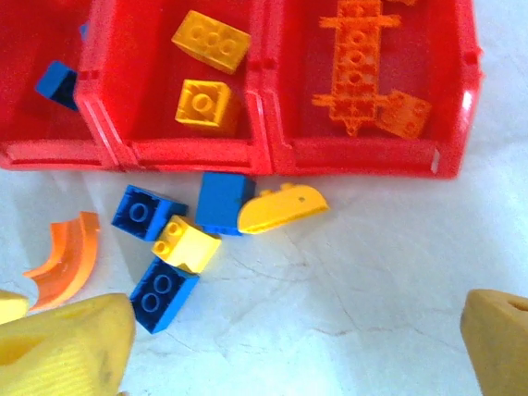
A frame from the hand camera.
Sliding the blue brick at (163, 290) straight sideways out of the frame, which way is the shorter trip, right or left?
left
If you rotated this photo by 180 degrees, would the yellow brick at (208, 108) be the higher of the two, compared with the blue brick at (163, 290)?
no
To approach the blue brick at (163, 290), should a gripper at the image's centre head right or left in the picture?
left
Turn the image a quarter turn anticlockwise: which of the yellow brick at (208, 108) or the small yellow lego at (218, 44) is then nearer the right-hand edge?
the yellow brick
